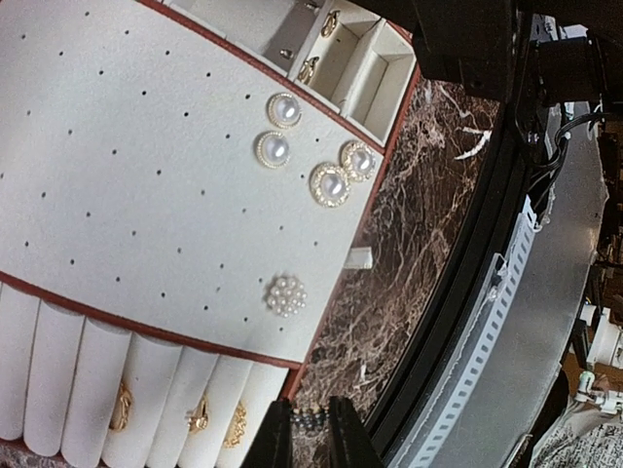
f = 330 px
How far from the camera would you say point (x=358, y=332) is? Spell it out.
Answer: seventeen centimetres
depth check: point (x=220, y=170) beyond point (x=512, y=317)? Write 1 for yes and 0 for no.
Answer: 0
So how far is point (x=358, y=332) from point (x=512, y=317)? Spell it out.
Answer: twenty centimetres
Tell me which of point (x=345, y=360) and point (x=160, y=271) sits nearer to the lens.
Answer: point (x=160, y=271)
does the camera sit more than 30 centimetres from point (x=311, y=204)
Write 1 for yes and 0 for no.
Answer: 0
